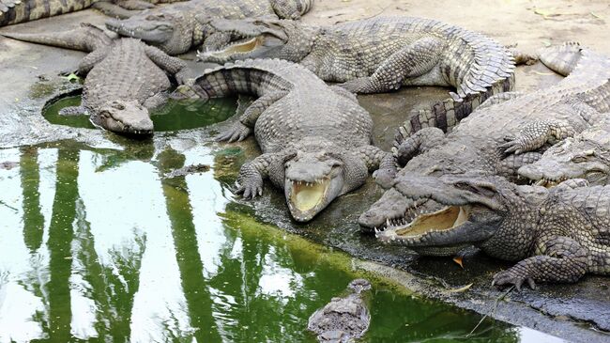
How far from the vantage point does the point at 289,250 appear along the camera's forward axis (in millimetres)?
5961

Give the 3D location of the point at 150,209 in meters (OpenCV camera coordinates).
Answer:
(-1.08, 0.26, 6.56)

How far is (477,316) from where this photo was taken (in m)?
5.07

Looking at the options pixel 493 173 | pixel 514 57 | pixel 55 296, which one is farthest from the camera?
pixel 514 57

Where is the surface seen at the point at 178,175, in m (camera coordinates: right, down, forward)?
(-0.95, 0.03, 7.11)

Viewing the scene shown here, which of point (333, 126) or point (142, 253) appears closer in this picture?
point (142, 253)

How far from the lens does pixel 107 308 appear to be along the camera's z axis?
5250 millimetres

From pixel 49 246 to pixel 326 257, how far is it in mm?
1783

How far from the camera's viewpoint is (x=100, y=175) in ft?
23.5

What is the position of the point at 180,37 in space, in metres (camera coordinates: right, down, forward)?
(-1.34, -1.45, 10.16)

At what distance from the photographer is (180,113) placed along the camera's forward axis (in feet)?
28.2

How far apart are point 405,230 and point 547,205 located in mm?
829

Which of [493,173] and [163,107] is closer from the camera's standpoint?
[493,173]

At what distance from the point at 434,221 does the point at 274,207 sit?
57.3 inches

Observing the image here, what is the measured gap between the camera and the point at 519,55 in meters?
8.80

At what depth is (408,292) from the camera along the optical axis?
17.5 feet

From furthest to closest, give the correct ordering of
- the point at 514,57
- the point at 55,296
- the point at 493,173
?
the point at 514,57 → the point at 493,173 → the point at 55,296

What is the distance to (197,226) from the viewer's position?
6.31 meters

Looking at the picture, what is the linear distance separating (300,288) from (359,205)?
1.23 metres

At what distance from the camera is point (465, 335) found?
16.1 ft

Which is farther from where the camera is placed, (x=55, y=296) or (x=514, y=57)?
(x=514, y=57)

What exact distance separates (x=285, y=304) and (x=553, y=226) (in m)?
1.60

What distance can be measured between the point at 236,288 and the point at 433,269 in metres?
1.17
